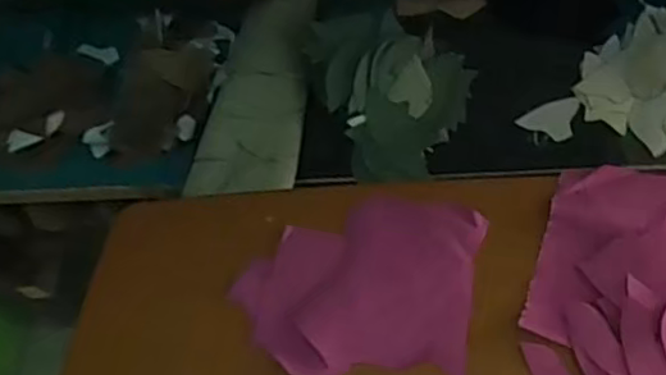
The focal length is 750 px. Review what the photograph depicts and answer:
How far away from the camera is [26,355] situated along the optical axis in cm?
149.9

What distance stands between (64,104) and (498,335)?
0.701 meters

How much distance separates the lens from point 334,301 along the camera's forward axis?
2.444 feet

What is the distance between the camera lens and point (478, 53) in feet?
3.332

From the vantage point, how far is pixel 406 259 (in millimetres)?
745

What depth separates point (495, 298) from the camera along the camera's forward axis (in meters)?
0.710

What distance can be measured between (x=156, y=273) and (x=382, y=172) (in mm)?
278

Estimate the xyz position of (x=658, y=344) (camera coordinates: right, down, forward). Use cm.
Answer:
(29.8, 14.6, 64.9)

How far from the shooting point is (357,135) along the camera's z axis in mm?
916

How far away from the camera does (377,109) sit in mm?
918

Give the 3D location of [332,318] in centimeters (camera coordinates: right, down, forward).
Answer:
(0.5, 12.4, 73.7)

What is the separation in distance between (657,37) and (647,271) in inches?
13.65

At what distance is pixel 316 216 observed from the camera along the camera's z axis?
80.0 centimetres

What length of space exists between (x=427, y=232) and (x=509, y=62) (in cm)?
36.3

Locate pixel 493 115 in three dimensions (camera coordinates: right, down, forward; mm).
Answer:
(223, -99, 1011)

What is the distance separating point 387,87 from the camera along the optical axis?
920mm
